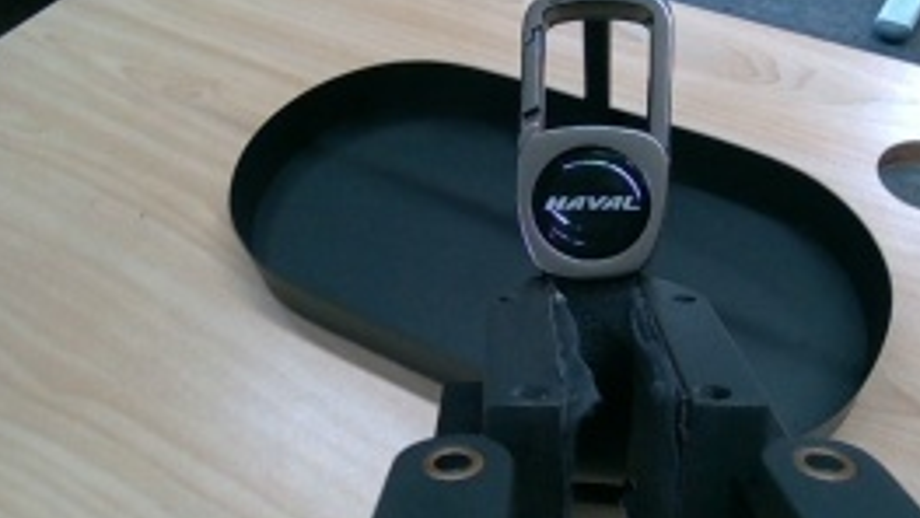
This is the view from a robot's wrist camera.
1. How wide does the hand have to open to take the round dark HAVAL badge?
1.6 centimetres
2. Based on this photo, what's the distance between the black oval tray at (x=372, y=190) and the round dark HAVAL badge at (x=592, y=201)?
29.0 centimetres
